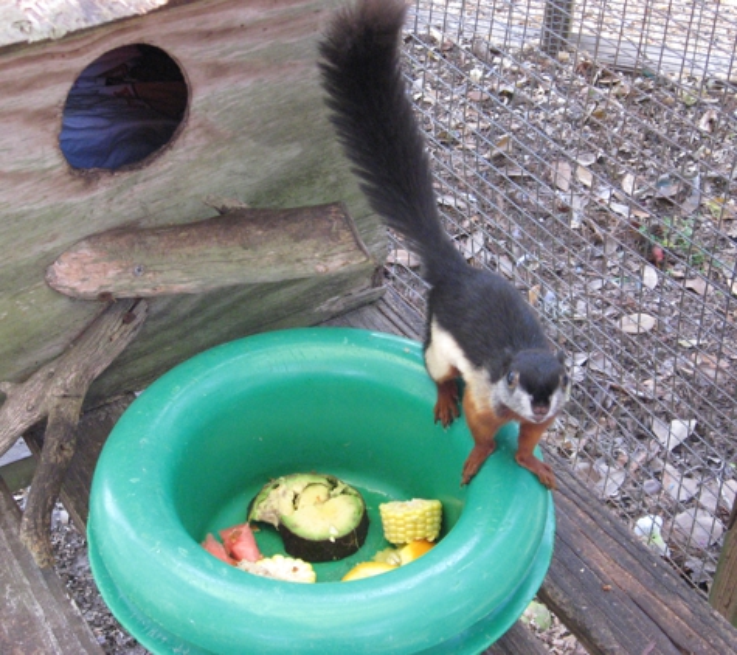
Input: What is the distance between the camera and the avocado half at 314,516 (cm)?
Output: 112.4cm, roughly.
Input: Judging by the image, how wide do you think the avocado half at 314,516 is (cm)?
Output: Maybe 7.2cm.
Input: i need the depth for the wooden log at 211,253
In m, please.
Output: It's roughly 1.083m from the lens.
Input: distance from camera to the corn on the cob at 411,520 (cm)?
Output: 110.5cm, roughly.
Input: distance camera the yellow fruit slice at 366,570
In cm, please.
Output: Estimated at 106.1cm.
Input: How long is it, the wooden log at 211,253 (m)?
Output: Somewhere around 0.246m.
